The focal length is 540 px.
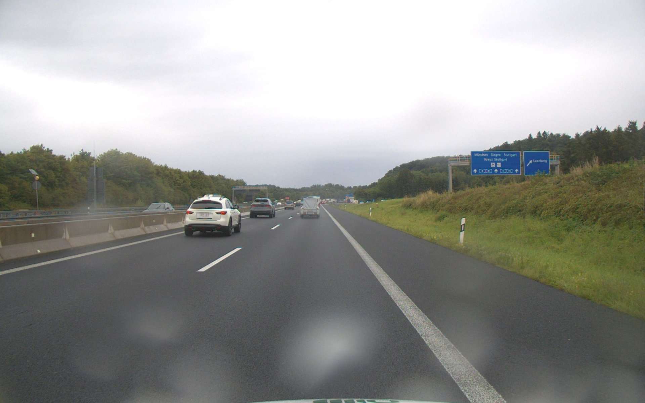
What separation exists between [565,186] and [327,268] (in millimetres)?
14129

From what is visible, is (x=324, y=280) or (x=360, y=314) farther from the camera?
(x=324, y=280)

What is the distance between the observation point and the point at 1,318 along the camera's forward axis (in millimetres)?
6925

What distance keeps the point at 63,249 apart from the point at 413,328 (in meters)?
12.6

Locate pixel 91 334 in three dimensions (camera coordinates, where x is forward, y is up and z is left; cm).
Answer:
(616, -148, 268)

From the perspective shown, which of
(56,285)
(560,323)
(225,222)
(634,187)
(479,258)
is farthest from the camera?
(225,222)

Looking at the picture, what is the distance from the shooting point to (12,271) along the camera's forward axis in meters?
11.5

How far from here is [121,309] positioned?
25.1 ft

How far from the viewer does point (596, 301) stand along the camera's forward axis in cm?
857

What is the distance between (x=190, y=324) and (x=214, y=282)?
3.62 m

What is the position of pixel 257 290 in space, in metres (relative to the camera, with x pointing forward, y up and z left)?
(9.22, -1.50, 1.19)

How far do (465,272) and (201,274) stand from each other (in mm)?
5755

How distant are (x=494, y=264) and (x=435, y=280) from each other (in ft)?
12.7

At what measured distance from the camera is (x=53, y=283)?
10.0 meters

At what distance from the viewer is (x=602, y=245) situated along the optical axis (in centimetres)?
1488

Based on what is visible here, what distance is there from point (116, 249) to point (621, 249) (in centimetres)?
1475

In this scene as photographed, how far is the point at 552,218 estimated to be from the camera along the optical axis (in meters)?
20.7

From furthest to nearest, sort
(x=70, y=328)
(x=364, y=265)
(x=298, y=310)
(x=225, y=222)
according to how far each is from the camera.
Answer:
(x=225, y=222) > (x=364, y=265) > (x=298, y=310) > (x=70, y=328)

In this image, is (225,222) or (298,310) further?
(225,222)

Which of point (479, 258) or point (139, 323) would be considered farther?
point (479, 258)

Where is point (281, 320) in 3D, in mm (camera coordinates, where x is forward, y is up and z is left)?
(7062, -1515, 610)

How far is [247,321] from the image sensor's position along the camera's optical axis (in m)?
7.03

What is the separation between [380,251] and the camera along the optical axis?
56.0 ft
